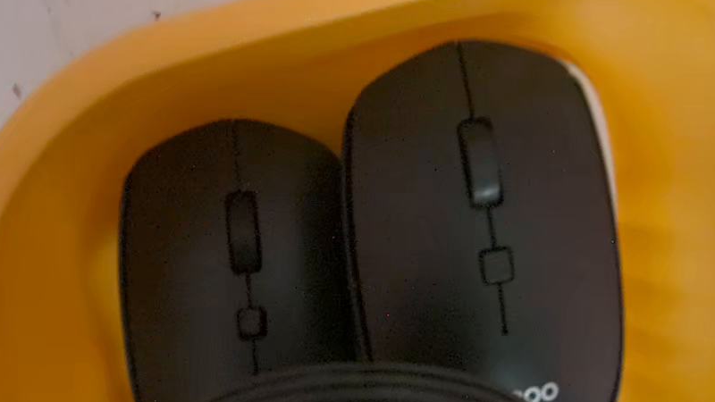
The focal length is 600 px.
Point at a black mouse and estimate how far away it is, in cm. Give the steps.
Location: (477, 186)
Edges: (351, 264), (616, 239)
Size in pixels = √((616 - 351)² + (264 - 239)²) = 266 px
Physical size ≈ 5.4 cm
Depth = focal length · physical size / size in pixels = 600 · 5.4 / 266 = 12.2 cm
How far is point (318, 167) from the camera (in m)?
0.136
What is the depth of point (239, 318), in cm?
13.4
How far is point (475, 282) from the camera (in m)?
0.118
